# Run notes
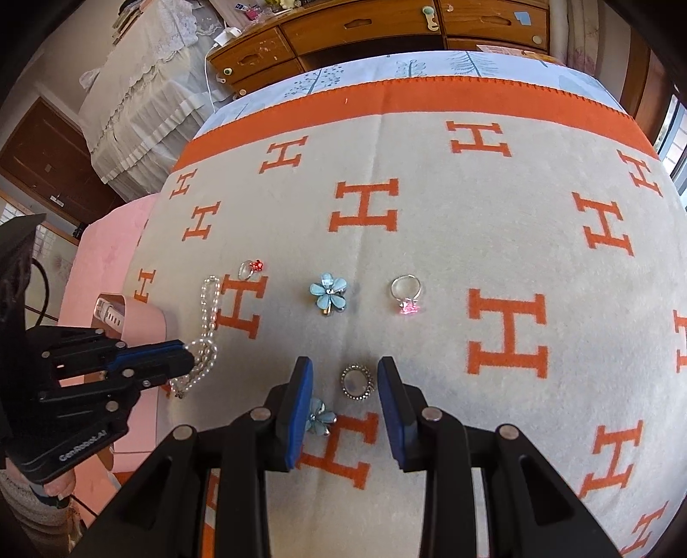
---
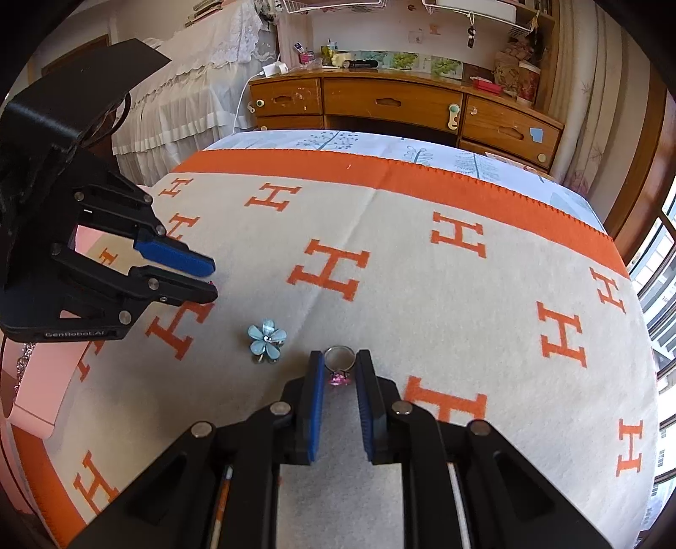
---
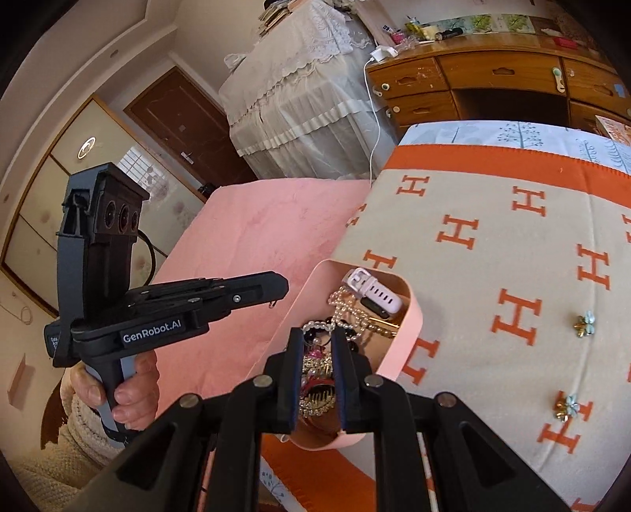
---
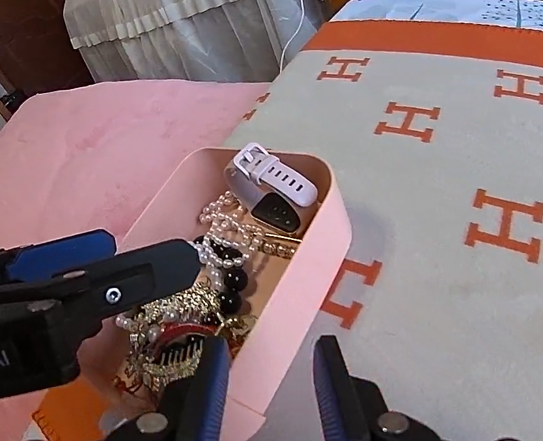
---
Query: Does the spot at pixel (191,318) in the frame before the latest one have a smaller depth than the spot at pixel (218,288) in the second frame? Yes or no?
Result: Yes.
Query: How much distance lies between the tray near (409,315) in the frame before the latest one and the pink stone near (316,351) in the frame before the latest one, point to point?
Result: ~0.115 m.
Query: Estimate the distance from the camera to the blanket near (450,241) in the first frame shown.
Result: ~0.142 m.
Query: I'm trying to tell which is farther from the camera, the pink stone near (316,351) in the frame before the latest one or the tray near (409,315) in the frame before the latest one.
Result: The pink stone.
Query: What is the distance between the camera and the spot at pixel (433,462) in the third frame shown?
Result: ~0.052 m.
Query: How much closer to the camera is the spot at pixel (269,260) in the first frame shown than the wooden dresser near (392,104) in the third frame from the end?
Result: 0.504 m.
